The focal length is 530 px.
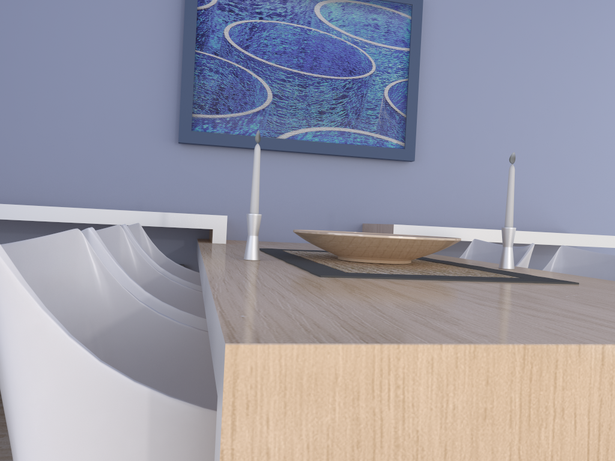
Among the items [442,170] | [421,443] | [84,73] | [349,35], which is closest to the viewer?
[421,443]

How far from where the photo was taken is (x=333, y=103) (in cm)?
280

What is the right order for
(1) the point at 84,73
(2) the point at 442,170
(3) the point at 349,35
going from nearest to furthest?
(1) the point at 84,73
(3) the point at 349,35
(2) the point at 442,170

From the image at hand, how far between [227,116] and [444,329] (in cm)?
230

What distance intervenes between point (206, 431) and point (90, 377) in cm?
14

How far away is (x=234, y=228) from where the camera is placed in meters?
2.77

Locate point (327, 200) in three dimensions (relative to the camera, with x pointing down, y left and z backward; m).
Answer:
(-0.16, -0.11, -2.87)

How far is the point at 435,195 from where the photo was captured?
3.00 m

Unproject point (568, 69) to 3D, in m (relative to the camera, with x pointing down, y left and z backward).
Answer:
(-0.96, -1.55, -3.17)

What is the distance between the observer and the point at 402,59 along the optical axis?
113 inches

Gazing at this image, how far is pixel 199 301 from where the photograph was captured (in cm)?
159

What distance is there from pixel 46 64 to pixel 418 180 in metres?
1.99

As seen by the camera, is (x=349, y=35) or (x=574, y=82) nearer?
(x=349, y=35)

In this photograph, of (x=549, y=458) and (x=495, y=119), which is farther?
(x=495, y=119)

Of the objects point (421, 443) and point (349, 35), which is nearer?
point (421, 443)

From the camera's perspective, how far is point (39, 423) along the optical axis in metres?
0.57

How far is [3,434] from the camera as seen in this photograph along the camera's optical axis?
6.35ft

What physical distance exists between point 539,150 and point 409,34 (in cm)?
104

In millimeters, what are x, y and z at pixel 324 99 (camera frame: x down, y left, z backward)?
(-683, -90, -2785)

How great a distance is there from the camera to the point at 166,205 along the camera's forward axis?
270 centimetres

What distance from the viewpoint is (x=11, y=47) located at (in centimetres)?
253

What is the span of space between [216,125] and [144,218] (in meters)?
0.69

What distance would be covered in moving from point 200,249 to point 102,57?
139 cm
